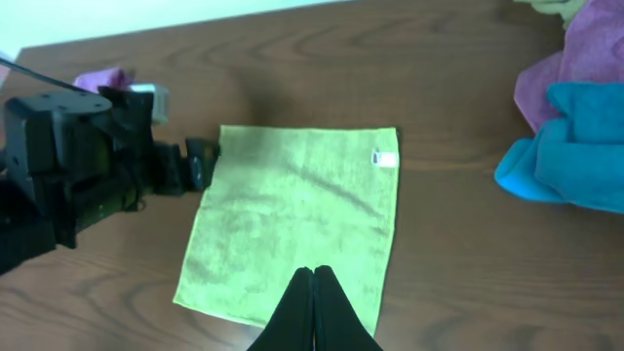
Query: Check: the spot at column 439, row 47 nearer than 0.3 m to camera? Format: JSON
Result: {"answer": false}
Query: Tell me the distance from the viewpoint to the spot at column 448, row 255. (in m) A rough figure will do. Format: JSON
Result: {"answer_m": 0.39}
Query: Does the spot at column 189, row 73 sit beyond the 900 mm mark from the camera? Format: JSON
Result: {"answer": false}
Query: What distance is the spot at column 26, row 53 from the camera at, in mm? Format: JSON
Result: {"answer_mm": 826}
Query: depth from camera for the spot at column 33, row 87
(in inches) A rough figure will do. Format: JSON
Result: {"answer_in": 30}
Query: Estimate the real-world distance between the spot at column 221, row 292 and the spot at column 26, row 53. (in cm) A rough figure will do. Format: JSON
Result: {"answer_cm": 87}
